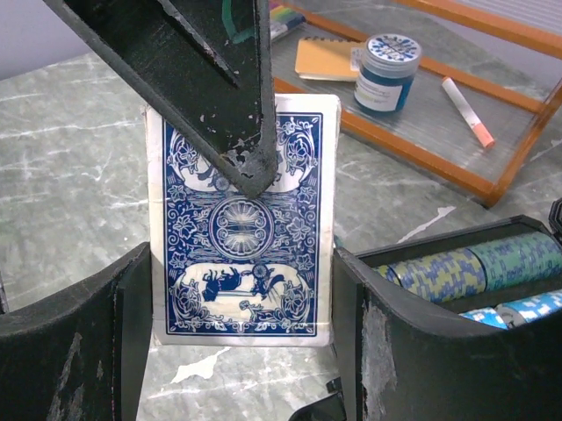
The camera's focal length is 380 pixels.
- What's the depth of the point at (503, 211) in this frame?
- 0.415 meters from the camera.
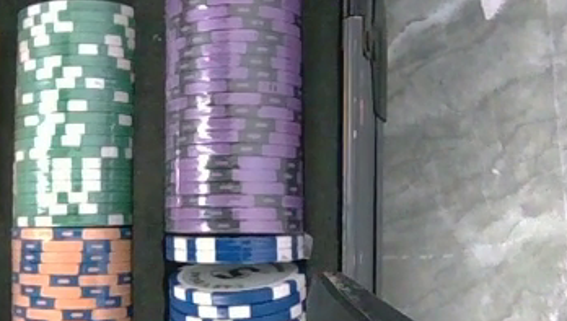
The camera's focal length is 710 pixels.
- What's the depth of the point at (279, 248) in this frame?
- 0.189 meters from the camera.
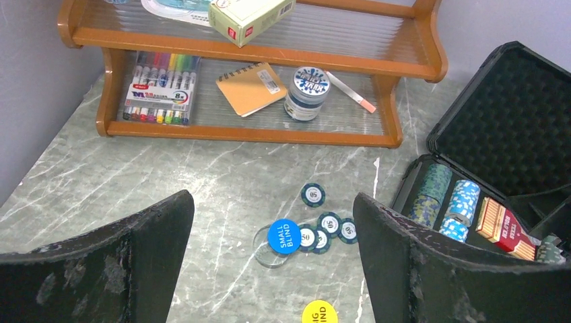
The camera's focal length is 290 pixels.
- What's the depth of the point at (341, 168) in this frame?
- 0.504 meters from the camera.
